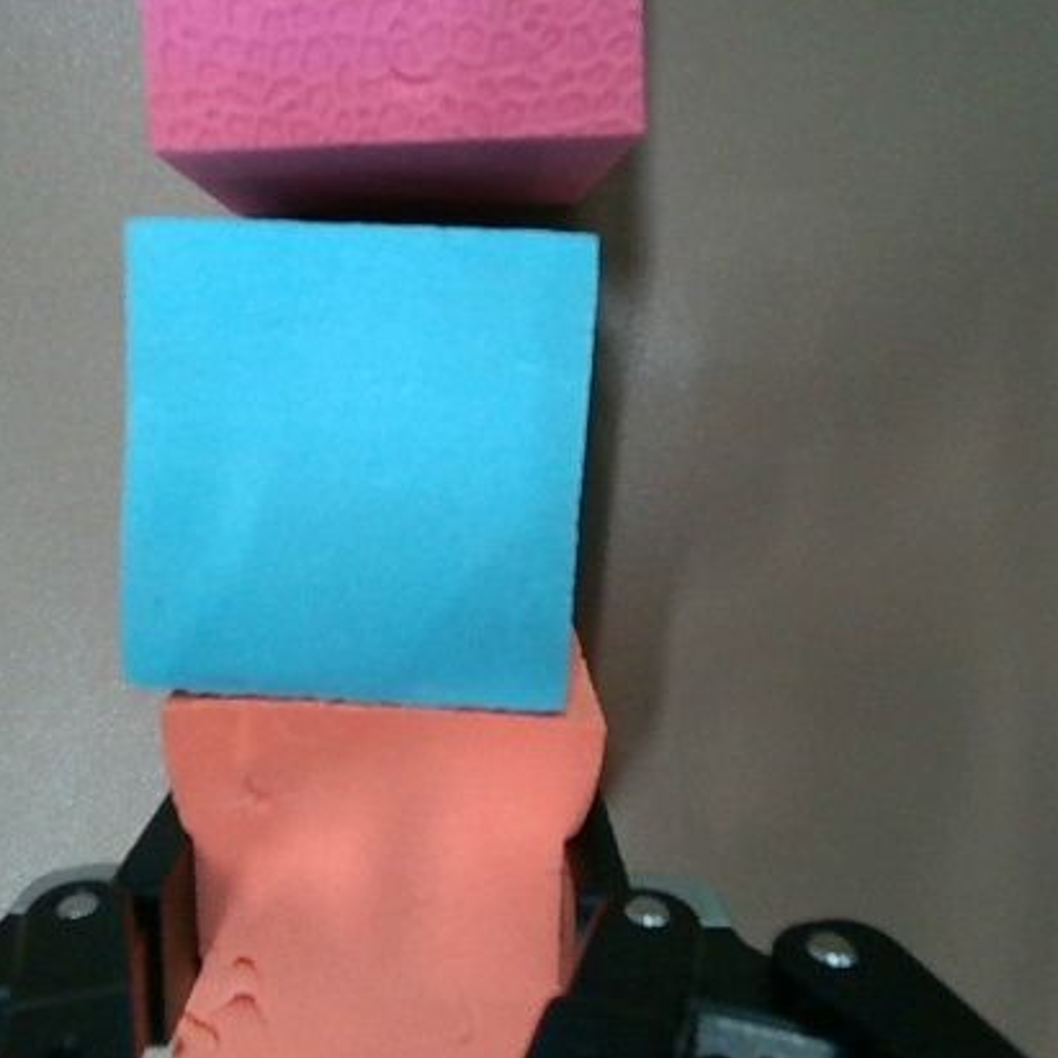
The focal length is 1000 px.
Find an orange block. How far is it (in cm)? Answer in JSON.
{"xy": [382, 876], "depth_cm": 12.9}
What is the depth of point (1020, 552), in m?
0.191
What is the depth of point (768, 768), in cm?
19.6
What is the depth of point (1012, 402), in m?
0.186
